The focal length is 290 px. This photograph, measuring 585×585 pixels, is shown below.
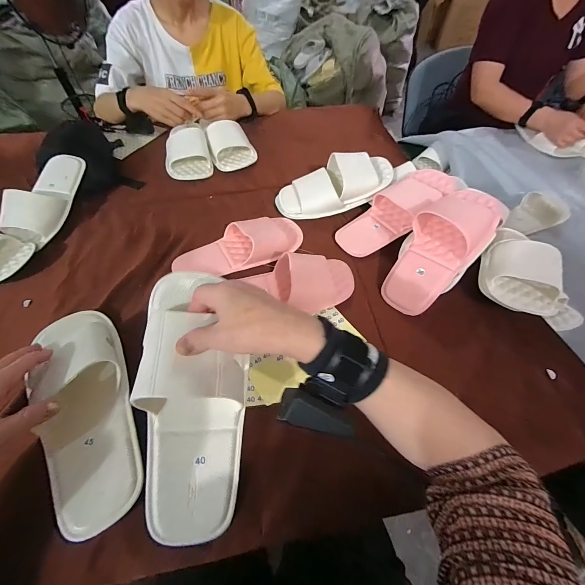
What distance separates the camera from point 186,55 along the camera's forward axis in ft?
2.778

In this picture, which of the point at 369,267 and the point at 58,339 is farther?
the point at 369,267

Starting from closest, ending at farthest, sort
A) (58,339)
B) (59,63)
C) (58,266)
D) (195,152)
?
(58,339) → (58,266) → (195,152) → (59,63)

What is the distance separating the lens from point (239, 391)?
1.029 feet

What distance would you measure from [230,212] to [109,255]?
24.0 centimetres

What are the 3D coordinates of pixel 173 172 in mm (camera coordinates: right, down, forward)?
(-272, -274, 655)

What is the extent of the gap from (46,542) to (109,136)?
877 mm

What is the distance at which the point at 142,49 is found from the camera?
81.7 centimetres

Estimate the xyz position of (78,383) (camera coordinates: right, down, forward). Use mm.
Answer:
(-272, 116, 365)

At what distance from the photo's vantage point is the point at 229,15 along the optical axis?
0.822 metres

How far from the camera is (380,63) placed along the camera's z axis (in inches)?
76.00

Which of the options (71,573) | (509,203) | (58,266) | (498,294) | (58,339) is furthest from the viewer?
(509,203)

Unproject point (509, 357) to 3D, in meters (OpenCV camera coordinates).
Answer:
(0.318, 0.095, 0.421)

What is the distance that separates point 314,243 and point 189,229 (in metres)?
0.248

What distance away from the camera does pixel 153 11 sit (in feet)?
2.588

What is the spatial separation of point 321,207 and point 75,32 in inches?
86.42

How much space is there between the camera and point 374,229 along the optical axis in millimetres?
548

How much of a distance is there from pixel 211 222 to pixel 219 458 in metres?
0.422

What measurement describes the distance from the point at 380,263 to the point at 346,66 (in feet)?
6.156

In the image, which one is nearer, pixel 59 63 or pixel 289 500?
pixel 289 500

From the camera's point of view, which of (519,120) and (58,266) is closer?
(58,266)

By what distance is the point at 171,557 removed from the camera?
0.290 m

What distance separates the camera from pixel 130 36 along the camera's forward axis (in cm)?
79.1
